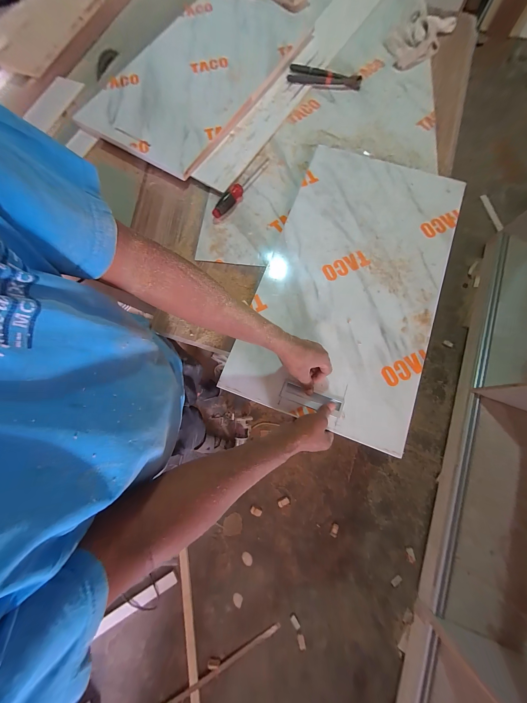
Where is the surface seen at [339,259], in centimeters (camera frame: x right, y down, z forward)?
(18.6, -22.3, 58.9)

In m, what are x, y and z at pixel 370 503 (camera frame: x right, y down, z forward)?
(0.550, 0.784, 1.244)

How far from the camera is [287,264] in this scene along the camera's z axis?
0.60m

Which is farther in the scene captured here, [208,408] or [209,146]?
[208,408]

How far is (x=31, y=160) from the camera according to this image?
0.624ft

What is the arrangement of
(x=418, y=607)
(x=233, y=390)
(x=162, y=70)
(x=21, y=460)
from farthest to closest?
(x=418, y=607), (x=162, y=70), (x=233, y=390), (x=21, y=460)

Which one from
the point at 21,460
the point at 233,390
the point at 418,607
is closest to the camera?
the point at 21,460

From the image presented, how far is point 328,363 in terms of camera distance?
18.04 inches

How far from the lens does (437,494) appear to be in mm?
1277

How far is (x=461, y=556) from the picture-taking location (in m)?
1.12

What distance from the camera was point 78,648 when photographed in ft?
0.62

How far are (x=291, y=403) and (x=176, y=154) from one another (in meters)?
0.75

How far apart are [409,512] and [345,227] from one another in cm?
144.8

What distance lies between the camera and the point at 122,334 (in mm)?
268

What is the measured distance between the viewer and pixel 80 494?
0.19 meters

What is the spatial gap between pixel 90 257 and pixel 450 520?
5.711 ft

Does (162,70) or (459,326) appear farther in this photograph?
(459,326)

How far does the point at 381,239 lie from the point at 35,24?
1.61 m

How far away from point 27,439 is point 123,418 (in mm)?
91

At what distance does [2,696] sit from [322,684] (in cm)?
162.8

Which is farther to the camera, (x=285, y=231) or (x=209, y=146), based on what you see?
(x=209, y=146)

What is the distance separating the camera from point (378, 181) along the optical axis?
0.64 meters

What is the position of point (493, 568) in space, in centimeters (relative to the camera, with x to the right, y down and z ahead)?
(99.5, 93.9, 104.5)
